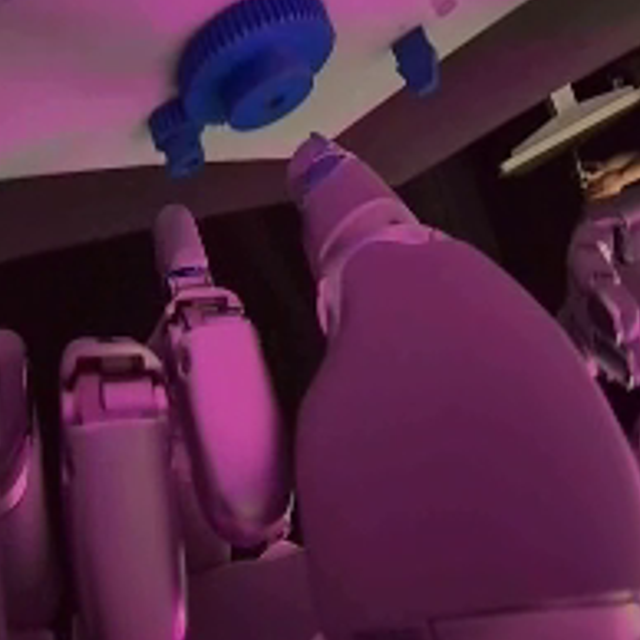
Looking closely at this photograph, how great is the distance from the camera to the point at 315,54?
15.2cm

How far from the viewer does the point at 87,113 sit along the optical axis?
0.452 ft

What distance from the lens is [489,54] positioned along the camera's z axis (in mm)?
289

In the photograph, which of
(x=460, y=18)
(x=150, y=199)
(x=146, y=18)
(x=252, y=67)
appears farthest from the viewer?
(x=150, y=199)

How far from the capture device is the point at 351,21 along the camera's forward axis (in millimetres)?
168

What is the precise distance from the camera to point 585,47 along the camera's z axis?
37.5cm

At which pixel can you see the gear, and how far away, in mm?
(252, 70), 139 mm

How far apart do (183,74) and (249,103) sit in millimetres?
25

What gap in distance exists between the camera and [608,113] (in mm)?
1241

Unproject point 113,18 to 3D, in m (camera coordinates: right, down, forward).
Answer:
(-0.057, -0.067, 0.104)

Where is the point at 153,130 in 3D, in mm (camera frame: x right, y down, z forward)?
(-66, -60, 162)

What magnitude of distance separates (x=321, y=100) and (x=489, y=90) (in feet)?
0.791

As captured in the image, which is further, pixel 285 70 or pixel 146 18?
pixel 285 70

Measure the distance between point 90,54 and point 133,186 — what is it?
124 millimetres

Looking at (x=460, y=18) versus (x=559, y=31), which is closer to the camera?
(x=460, y=18)

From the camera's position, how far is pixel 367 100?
26.8cm

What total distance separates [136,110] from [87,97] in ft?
0.084

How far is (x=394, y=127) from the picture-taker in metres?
0.363
